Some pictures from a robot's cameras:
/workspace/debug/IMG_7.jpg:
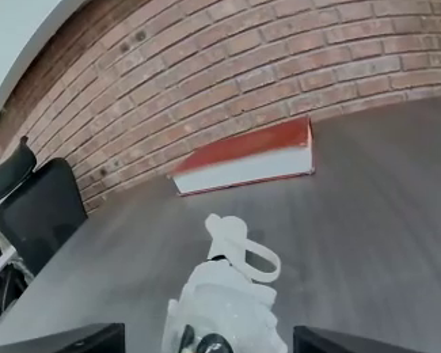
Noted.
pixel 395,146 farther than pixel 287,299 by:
0.14 m.
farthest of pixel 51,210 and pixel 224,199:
Pixel 51,210.
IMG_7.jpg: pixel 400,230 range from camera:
0.16 m.
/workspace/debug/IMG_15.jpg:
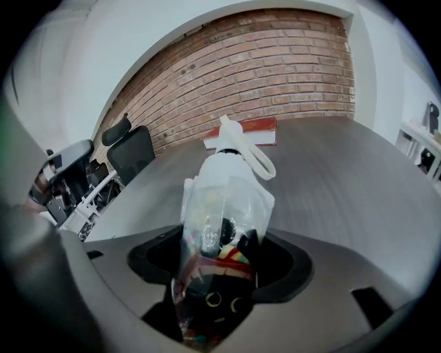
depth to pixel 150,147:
0.72 m.
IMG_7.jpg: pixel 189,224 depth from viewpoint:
0.32 m.
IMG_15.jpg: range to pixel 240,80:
0.48 m.
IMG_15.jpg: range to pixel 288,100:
0.48 m.
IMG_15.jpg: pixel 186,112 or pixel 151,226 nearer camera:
Pixel 151,226.
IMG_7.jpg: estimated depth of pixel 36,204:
0.69 m.
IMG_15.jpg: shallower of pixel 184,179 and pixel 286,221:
Pixel 286,221.
